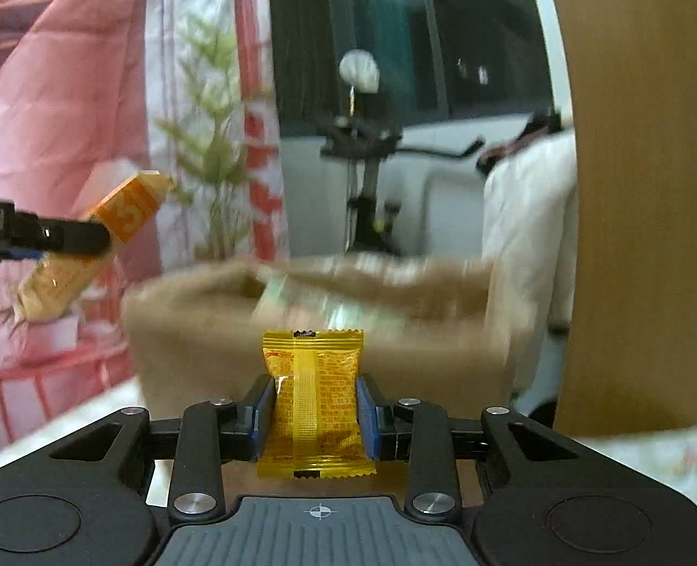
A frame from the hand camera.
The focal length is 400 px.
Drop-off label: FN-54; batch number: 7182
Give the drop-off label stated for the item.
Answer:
The label is FN-54.
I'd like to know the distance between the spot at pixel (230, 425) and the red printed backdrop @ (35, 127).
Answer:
approximately 105.7 centimeters
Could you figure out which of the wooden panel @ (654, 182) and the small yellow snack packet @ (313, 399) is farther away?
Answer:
the wooden panel
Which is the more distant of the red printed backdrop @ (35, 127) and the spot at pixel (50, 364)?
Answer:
the spot at pixel (50, 364)
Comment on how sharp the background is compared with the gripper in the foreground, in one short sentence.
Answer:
The background is blurry, while the gripper in the foreground is fairly sharp.
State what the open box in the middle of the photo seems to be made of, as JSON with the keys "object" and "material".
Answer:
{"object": "open box", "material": "cardboard"}
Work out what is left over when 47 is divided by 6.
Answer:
A remainder of 5
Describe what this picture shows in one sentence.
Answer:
A black gripper holds a small yellow packet in front of an open brown box, while another gripper at the left holds an orange packet in a room with a red and white patterned cloth and a dark window.
